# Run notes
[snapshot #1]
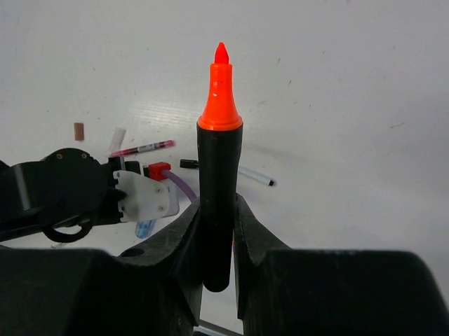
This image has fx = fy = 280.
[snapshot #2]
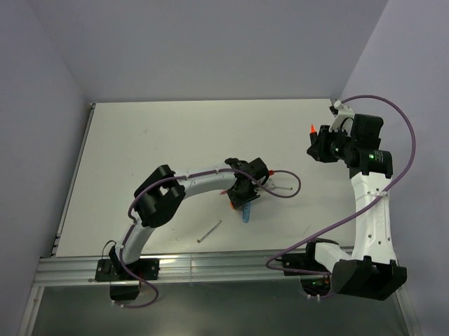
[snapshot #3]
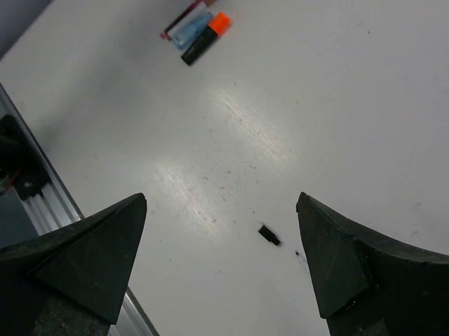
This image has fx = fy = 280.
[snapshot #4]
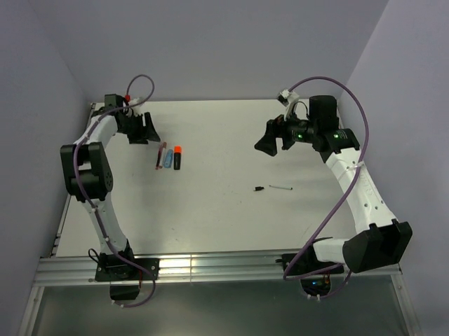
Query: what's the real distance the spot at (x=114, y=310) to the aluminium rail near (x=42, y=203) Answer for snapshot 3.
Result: 0.518 m
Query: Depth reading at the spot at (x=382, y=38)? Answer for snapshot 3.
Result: 0.404 m
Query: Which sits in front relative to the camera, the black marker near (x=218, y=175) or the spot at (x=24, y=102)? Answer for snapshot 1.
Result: the black marker near (x=218, y=175)
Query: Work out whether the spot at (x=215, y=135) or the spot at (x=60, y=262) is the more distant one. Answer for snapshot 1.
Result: the spot at (x=215, y=135)
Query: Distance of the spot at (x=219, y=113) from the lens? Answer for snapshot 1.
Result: 0.092 m
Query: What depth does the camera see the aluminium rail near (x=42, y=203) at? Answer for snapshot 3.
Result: 0.525 m
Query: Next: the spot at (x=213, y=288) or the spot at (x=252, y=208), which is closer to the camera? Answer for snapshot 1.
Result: the spot at (x=213, y=288)
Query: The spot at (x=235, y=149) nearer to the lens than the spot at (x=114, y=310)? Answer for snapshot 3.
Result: no
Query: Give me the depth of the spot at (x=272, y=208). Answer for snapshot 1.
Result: 0.392 m
